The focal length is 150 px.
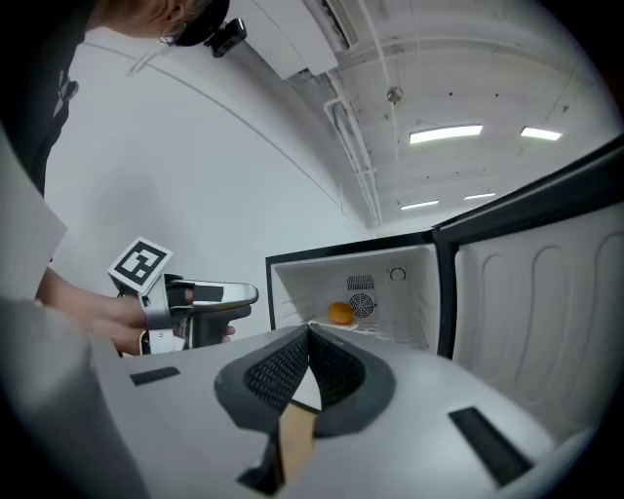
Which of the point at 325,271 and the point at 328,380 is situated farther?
the point at 325,271

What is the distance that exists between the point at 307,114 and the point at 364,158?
1.003 m

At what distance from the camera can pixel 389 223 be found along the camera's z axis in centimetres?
436.2

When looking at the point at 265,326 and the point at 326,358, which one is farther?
the point at 265,326

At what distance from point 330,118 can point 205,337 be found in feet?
6.138

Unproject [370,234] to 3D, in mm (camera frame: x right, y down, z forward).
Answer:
(1893, -486, 4551)

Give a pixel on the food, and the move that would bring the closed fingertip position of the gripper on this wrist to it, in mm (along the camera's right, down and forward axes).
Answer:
(339,314), offset (84, 129, 283)

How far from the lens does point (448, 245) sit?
14.2cm

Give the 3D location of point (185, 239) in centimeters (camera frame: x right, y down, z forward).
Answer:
(-44.4, -3.6, 42.2)

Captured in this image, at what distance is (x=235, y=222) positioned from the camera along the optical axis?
0.618 meters

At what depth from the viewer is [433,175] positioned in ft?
9.395

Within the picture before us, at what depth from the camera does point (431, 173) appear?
110.41 inches

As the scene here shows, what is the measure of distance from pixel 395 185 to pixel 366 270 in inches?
160.87

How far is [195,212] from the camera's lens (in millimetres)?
460

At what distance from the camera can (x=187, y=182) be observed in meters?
0.432

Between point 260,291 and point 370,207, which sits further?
point 370,207

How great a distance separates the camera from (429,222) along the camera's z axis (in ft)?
12.256

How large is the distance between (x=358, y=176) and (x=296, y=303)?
95.80 inches
